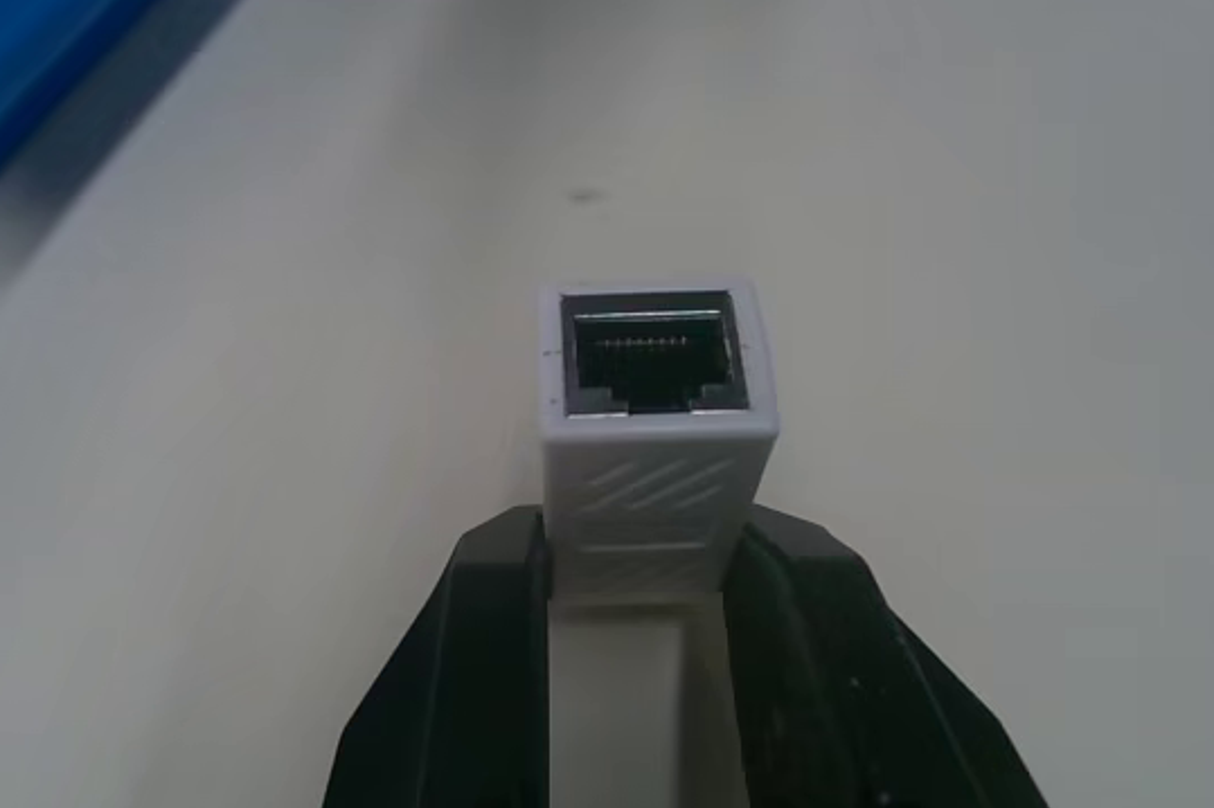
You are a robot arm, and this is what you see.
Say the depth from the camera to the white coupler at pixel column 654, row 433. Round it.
8 centimetres.
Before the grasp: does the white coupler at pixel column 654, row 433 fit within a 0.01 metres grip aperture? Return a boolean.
False
